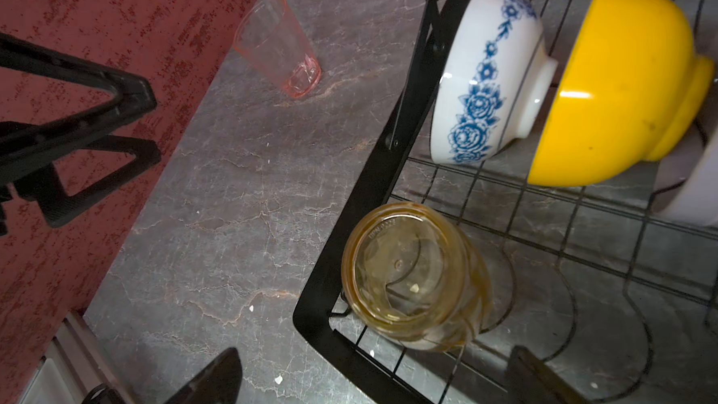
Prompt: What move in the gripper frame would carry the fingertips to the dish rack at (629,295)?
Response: right by 174 mm, down by 41 mm, forward by 74 mm

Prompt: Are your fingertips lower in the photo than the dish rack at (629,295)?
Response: yes

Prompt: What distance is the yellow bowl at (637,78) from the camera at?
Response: 125 mm

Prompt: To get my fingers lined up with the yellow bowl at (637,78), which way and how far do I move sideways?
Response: right by 124 mm

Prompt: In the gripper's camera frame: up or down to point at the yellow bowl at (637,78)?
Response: up

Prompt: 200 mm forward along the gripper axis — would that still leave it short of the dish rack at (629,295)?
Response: no

